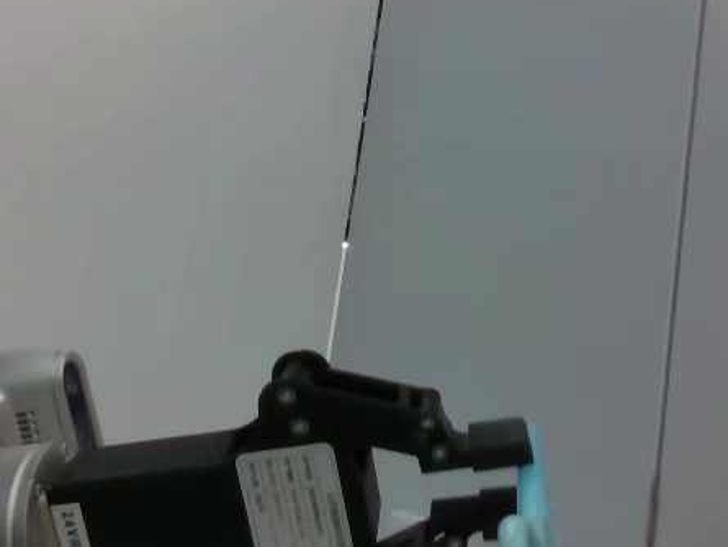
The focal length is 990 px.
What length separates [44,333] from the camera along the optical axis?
0.821 meters

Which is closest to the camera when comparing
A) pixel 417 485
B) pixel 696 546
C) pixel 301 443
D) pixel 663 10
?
pixel 301 443

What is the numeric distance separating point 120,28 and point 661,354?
1.747 feet

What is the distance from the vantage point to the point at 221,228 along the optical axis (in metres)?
0.911

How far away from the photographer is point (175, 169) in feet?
2.914

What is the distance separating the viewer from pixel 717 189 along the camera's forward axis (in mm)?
635

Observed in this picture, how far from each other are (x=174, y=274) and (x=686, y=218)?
1.470ft

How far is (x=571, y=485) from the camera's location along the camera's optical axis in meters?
0.679

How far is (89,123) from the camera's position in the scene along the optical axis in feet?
2.781

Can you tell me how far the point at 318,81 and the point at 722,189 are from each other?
0.457m

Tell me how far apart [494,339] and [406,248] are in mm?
155

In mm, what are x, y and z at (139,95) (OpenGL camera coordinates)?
(-196, 156, -873)

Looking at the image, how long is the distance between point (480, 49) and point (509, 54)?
0.041m

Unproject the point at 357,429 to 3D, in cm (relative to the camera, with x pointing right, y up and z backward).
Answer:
(-0.2, -4.5, -28.4)

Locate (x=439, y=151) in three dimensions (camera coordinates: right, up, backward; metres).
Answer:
(0.067, 0.109, -0.882)

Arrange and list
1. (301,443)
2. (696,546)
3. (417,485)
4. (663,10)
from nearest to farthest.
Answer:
(301,443), (696,546), (663,10), (417,485)

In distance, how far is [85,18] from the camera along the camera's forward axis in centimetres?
85.1

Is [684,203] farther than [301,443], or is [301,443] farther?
[684,203]

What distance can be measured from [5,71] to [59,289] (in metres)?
0.182

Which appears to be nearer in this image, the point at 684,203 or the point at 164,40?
the point at 684,203

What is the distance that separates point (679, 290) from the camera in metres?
0.642

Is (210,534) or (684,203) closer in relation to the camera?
(210,534)

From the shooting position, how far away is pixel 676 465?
616 mm
